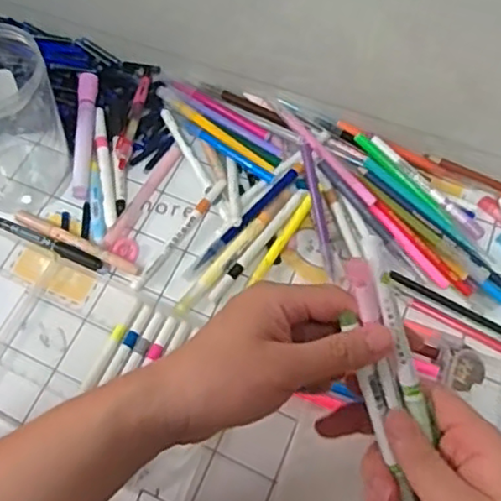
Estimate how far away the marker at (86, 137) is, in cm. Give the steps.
Edge pixels: (88, 72), (79, 201)
Actual size parallel to the image plane ~ 12.8 cm
Size in the image = sqrt((88 - 79)**2 + (201 - 72)**2) = 129 px
Focal length ~ 640 px
Depth = focal length * actual size / size in the image = 640 * 12.8 / 129 = 63.5 cm
